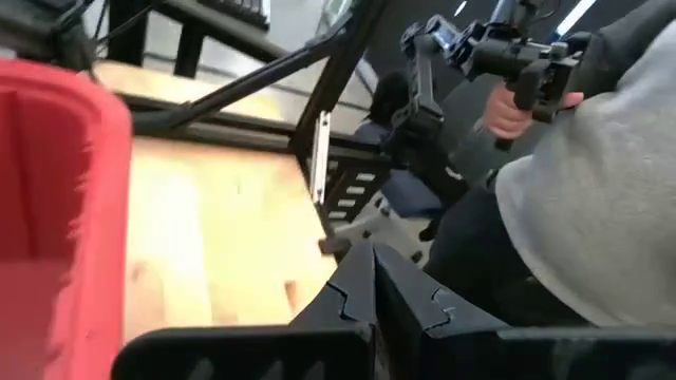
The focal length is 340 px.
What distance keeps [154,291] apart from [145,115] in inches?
10.76

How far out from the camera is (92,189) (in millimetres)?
187

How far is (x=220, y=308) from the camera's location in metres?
0.385

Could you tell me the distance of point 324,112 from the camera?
1.862ft

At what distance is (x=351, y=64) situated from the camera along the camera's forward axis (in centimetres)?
51.1

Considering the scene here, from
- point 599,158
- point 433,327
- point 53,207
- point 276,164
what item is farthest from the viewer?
point 276,164

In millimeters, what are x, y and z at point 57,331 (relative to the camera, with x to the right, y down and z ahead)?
(-123, 60, 147)

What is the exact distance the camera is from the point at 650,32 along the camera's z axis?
0.419 meters

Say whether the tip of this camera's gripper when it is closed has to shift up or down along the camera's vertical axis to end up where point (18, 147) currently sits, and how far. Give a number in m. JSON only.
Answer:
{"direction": "up", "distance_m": 0.050}

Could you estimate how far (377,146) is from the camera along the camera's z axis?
2.457 feet

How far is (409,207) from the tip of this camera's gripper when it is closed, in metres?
1.082

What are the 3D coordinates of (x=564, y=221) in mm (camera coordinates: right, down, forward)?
(296, 37, 448)

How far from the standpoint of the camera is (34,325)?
11.17 inches

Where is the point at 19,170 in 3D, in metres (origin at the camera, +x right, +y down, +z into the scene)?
(-0.230, -0.016, 0.242)

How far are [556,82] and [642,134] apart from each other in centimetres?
10.8

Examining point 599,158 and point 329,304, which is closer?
point 329,304

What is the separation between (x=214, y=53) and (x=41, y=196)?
22.24 inches

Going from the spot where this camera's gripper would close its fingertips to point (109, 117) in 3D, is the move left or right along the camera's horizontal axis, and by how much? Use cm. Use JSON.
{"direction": "left", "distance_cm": 16.0}

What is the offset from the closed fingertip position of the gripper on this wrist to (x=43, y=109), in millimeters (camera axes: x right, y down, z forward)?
(-201, -73, 108)

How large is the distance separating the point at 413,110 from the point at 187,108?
416 millimetres

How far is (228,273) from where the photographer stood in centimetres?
41.8

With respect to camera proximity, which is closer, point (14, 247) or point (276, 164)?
point (14, 247)

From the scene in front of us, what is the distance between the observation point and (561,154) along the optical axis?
0.460 metres

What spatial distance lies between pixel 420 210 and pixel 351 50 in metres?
0.772

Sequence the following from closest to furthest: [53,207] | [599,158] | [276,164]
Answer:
[53,207] → [599,158] → [276,164]

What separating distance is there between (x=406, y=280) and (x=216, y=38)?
0.765 m

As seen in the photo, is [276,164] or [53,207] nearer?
[53,207]
